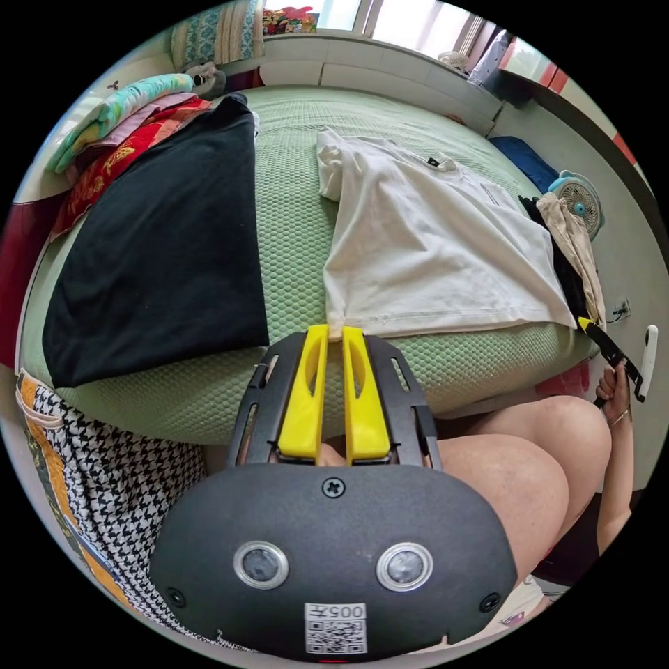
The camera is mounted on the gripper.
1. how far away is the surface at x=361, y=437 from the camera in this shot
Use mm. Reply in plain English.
Around 67 millimeters.
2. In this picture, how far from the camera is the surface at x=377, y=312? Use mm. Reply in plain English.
Maybe 195 millimeters.
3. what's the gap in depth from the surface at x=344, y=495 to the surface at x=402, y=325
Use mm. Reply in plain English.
It's 149 millimeters farther away.
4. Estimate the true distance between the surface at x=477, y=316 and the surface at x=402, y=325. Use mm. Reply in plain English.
It comes to 110 millimeters.
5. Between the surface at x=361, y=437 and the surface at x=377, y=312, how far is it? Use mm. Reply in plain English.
I'd say 145 millimeters.
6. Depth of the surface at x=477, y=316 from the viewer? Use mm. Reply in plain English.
It's roughly 208 millimeters from the lens.
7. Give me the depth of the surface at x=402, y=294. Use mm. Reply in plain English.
203 millimeters, roughly.
